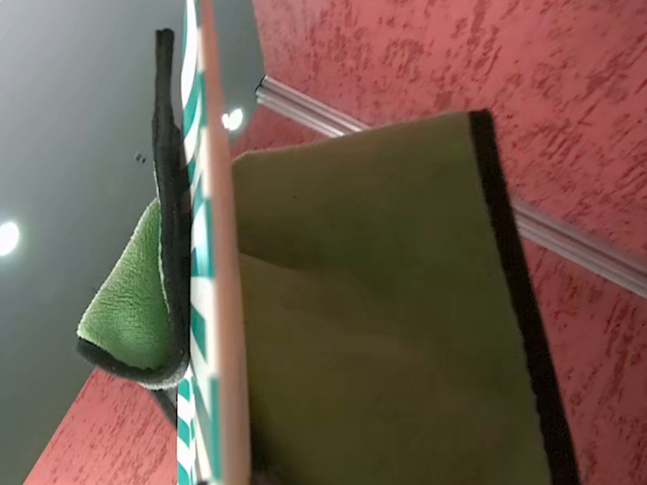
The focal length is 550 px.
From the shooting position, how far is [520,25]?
58.4 cm

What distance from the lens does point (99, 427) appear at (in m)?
0.833

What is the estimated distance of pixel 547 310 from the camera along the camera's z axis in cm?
89.7

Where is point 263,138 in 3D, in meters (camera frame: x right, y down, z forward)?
(-0.112, -0.174, 0.965)

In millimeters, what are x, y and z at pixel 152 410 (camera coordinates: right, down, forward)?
(-271, 243, 844)

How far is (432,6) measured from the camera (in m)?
0.616

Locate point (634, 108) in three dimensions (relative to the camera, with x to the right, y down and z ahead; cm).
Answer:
(31.2, -13.2, 62.1)

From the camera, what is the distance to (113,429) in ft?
2.734

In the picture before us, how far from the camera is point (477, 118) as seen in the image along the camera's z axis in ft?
0.719

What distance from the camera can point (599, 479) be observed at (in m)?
0.835

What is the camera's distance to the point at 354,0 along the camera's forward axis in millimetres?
664

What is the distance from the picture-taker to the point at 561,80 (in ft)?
2.067
